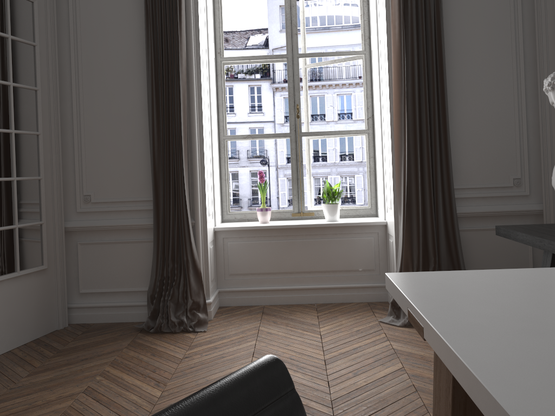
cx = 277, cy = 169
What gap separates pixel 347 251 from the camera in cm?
412

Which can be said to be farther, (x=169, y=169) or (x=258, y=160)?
(x=258, y=160)

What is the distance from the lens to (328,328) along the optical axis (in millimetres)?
3462

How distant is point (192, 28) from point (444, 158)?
2.20m

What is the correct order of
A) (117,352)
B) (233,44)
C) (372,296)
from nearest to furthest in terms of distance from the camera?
(117,352) < (372,296) < (233,44)

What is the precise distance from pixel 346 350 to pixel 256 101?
192 inches

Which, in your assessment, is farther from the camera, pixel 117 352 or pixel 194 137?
pixel 194 137

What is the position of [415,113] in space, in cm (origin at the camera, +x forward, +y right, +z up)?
(360, 104, 42)

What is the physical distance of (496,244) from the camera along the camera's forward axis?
147 inches

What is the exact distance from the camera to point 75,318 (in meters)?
3.82

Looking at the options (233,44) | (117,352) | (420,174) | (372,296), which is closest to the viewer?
(117,352)

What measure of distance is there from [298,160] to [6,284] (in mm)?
2516

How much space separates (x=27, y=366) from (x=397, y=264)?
2.61m

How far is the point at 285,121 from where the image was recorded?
7349 millimetres

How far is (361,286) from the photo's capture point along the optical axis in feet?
13.4

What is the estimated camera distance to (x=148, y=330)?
3.52m

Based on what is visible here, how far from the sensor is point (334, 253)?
4126 mm

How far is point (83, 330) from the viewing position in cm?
364

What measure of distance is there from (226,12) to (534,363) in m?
7.05

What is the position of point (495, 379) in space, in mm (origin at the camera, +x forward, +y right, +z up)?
(885, 403, -390)

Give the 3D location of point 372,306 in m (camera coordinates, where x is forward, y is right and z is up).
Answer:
(3.96, 0.79, -1.14)

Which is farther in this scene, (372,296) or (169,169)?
(372,296)

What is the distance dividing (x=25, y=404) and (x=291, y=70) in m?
3.25
